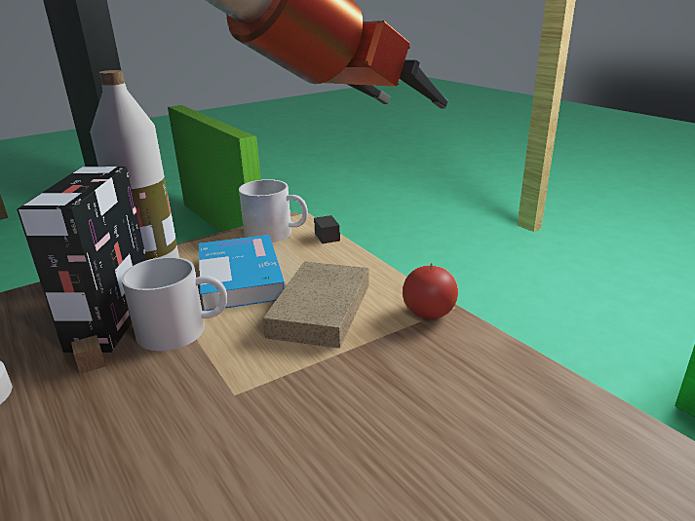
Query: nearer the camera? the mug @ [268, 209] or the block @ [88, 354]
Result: Between the mug @ [268, 209] and the block @ [88, 354], the lens is nearest to the block.
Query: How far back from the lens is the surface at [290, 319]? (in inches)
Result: From where the picture was taken, the surface at [290, 319] is about 28.0 inches away.
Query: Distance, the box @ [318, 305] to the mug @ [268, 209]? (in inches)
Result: The distance of the box @ [318, 305] from the mug @ [268, 209] is about 11.4 inches.
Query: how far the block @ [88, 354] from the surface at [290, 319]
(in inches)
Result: The segment joining the block @ [88, 354] and the surface at [290, 319] has a length of 9.7 inches.
